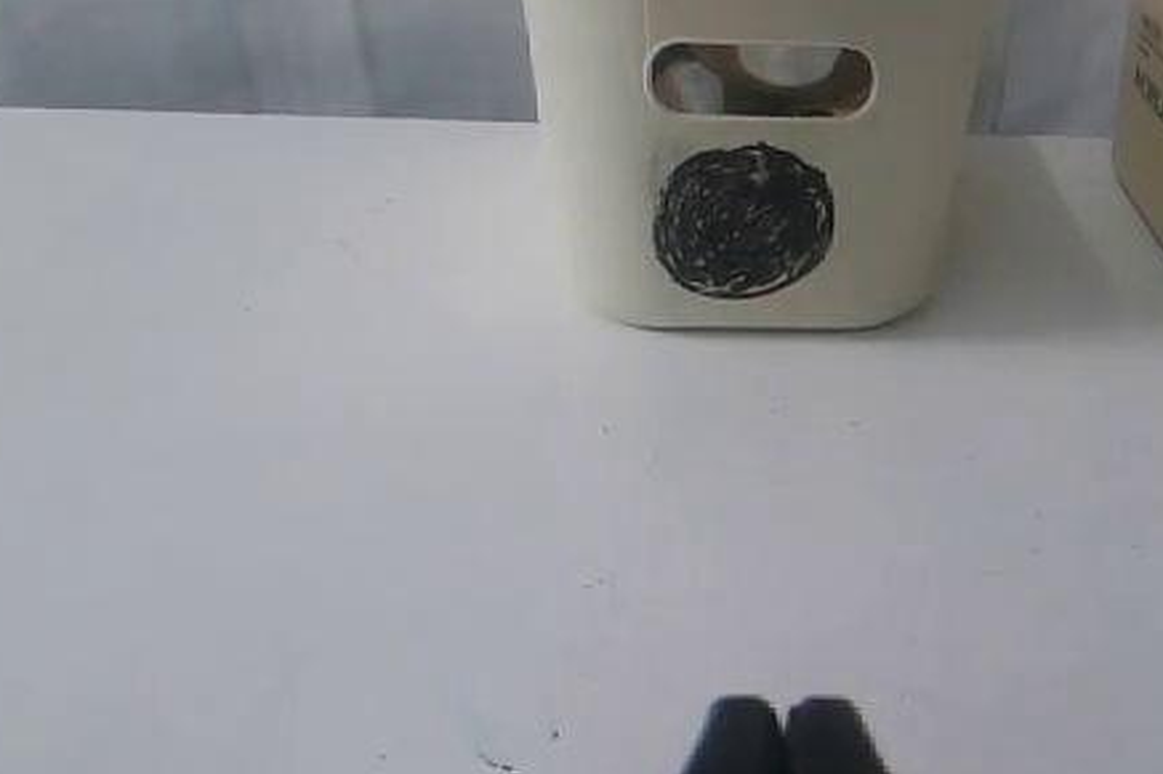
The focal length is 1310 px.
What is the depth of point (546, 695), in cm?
35.2
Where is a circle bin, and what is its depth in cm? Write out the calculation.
Location: (706, 216)
Edges: (538, 97), (972, 97)
Size in pixels = 972 - 538 = 434 px
Real size: about 15.6 cm
Depth = focal length * real size / size in pixels = 1310 * 15.6 / 434 = 47.1 cm
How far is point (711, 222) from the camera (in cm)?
48.1
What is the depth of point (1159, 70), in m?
0.579
